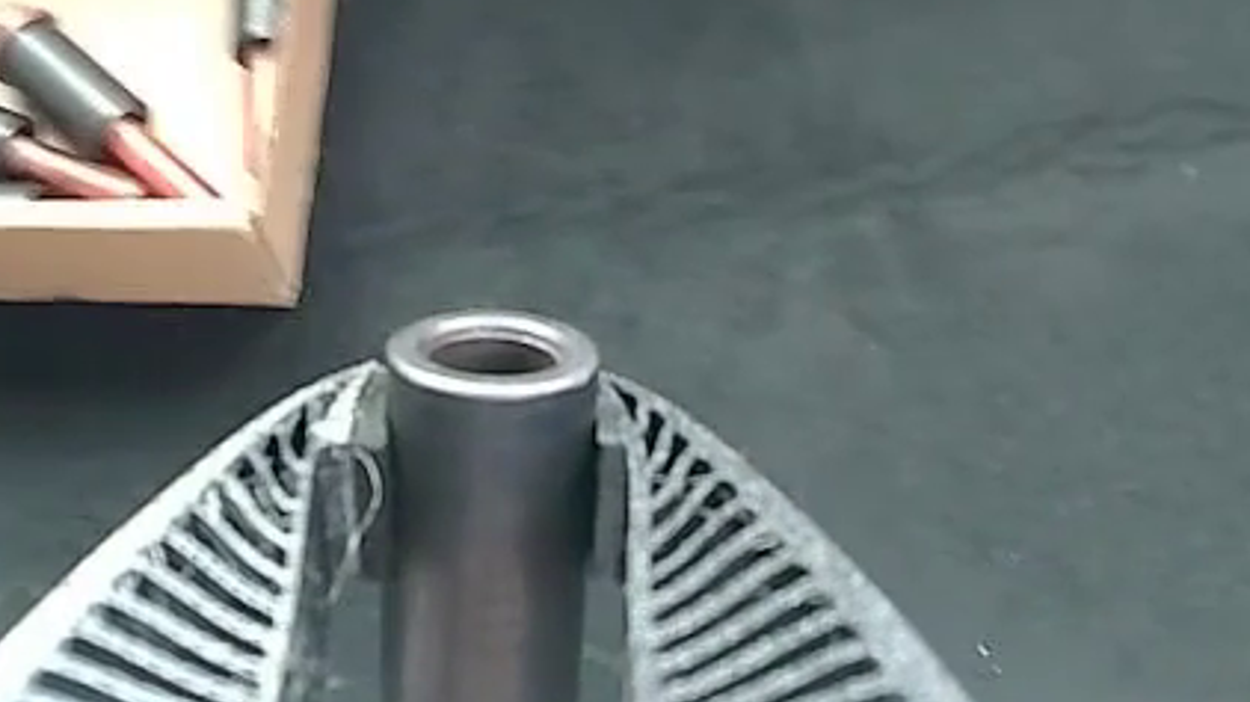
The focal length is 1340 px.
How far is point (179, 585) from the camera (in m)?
0.10
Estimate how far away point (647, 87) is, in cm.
32.7
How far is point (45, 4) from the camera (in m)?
0.34
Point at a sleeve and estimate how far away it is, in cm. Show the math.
Pixel: (490, 549)
Opposite edges: (383, 533), (591, 536)
Span in pixels = sqrt((591 - 383)^2 + (536 - 533)^2) = 208 px
True span ≈ 1.9 cm
Distance from the camera = focal length * true span / span in pixels = 1340 * 1.9 / 208 = 12.2 cm
